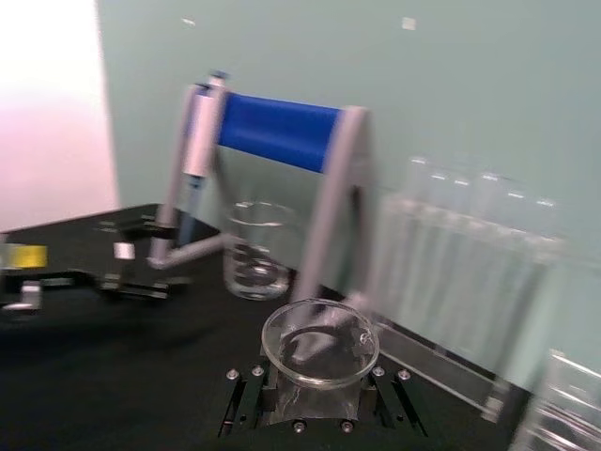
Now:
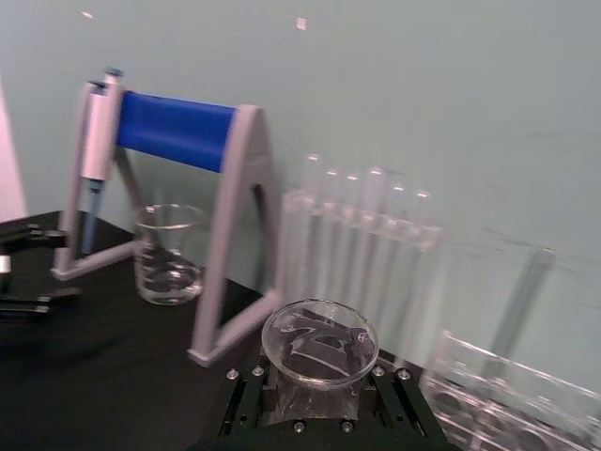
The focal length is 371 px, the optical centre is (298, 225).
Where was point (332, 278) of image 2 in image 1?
[425, 285]
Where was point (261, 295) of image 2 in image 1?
[343, 297]
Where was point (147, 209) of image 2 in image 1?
[239, 205]
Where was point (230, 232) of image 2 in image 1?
[329, 232]
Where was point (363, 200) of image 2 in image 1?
[473, 206]
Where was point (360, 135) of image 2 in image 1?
[467, 138]
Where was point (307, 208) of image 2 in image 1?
[407, 211]
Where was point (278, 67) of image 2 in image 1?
[380, 67]
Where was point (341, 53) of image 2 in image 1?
[452, 51]
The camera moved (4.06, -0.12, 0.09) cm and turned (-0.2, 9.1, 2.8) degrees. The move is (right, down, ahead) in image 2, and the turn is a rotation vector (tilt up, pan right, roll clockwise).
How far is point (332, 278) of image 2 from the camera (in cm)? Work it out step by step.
Match in image 1: (425, 285)
Lens distortion: small
With the camera's turn undone = (425, 285) rotated by (0.2, -9.1, -2.8) degrees = (365, 277)
Disparity in x = 365 - 332 = 33 px
Pixels from centre = 365 - 298 = 67 px
Depth = (focal length * move right - pixels from centre * move ahead) / disparity = (371 * 4.06 - 67 * 0.09) / 33 = (1506.26 - 6.03) / 33 = 1500.23 / 33 = 45.5 cm
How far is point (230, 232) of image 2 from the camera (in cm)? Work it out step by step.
Match in image 1: (329, 232)
Lens distortion: small
With the camera's turn undone = (329, 232) rotated by (0.2, -9.1, -2.8) degrees = (270, 231)
Disparity in x = 270 - 230 = 40 px
Pixels from centre = 270 - 298 = -28 px
Depth = (focal length * move right - pixels from centre * move ahead) / disparity = (371 * 4.06 - (-28) * 0.09) / 40 = (1506.26 - (-2.52)) / 40 = 1508.78 / 40 = 37.7 cm
